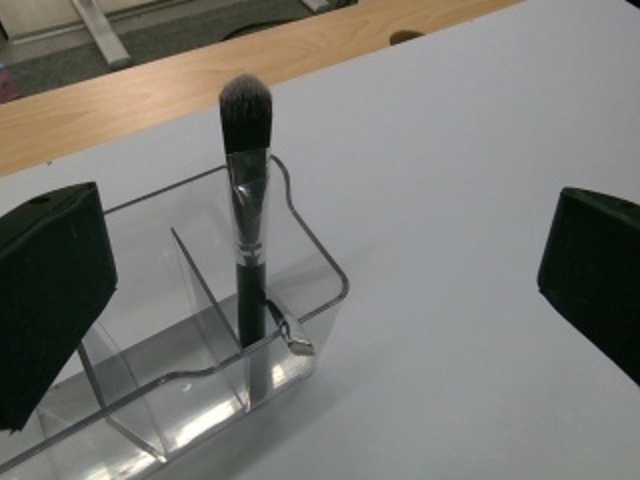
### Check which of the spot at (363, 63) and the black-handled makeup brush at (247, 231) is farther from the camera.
the spot at (363, 63)

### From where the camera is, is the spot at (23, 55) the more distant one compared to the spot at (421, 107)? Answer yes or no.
yes

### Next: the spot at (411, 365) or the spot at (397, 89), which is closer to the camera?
the spot at (411, 365)

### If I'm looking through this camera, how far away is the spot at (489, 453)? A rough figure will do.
about 210 mm

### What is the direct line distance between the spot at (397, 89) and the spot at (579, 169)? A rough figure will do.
about 151 mm

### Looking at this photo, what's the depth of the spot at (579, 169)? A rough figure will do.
about 331 mm

